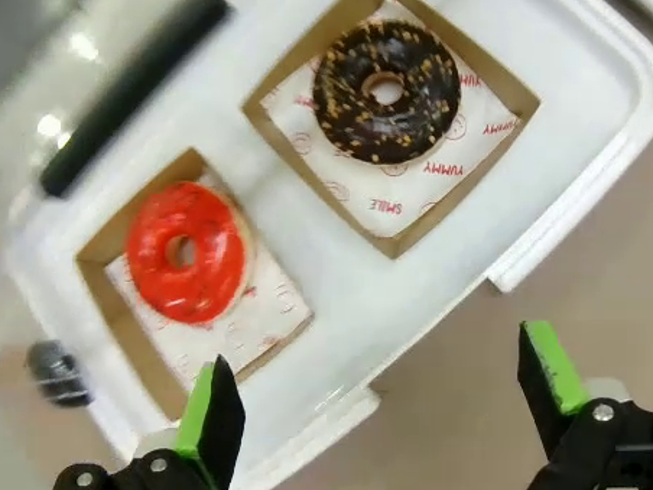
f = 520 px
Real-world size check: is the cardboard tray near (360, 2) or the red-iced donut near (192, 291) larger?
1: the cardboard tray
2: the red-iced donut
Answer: 1
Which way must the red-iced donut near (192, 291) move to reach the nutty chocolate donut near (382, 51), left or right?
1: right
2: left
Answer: 1
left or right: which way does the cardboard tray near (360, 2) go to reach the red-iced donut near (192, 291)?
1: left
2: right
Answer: 1
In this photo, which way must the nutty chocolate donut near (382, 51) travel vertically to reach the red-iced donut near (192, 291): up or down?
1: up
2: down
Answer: 2
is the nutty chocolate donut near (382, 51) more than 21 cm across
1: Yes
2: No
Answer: 2
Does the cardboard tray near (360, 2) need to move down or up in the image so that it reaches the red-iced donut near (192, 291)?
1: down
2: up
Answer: 1
